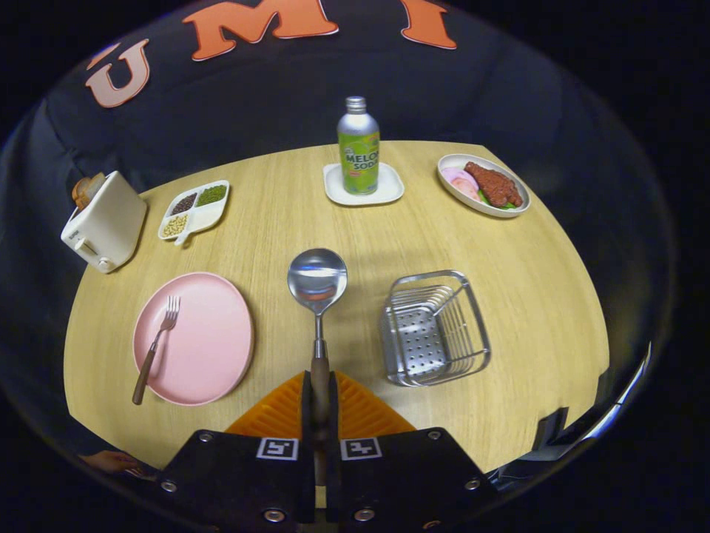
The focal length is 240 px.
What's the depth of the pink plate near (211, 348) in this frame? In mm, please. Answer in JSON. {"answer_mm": 250}
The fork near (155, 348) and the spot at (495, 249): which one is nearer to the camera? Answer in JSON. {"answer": "fork near (155, 348)"}
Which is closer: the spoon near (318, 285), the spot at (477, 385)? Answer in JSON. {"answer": "spoon near (318, 285)"}
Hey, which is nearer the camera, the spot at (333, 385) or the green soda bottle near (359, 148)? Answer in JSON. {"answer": "spot at (333, 385)"}
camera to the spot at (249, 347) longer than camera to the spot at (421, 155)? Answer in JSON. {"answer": false}
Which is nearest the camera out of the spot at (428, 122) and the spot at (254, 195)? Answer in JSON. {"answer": "spot at (254, 195)"}
